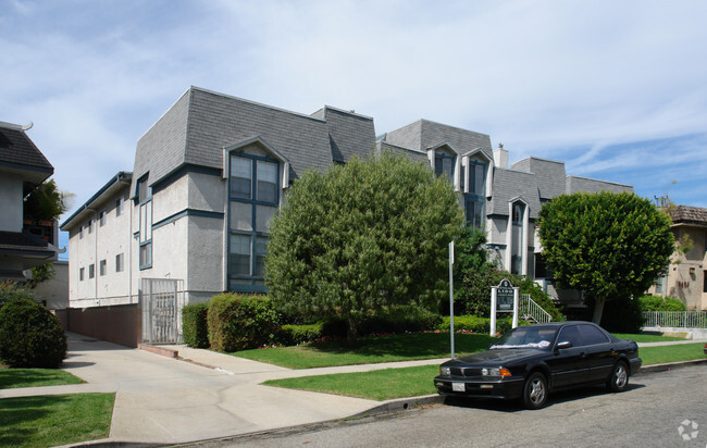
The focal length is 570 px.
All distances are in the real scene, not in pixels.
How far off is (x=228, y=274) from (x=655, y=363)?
48.2ft

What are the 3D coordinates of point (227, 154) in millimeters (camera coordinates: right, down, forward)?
(-4899, -2693, 22156)

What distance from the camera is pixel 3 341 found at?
523 inches

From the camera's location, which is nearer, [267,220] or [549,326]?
[549,326]

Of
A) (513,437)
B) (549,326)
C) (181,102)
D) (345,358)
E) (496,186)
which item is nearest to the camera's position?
(513,437)

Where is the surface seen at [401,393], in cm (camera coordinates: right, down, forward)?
(89, 311, 1044)

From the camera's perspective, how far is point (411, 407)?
32.9 ft

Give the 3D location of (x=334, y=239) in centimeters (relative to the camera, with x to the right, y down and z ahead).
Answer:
(-55, 45, 1636)

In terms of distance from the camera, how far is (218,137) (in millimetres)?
22297

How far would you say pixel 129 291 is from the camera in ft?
89.8

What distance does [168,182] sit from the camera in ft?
76.5

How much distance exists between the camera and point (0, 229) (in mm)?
19703

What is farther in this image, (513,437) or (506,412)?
(506,412)

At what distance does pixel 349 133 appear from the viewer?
2681cm

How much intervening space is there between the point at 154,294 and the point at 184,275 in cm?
130

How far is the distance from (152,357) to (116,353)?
1746 millimetres

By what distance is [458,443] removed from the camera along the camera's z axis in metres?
7.31

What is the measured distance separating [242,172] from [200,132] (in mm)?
2211

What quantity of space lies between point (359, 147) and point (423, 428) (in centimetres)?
1985

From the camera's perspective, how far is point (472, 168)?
31.0 metres

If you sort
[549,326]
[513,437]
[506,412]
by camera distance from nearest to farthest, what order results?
1. [513,437]
2. [506,412]
3. [549,326]

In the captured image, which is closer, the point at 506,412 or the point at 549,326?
the point at 506,412

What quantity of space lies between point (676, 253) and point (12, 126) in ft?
121
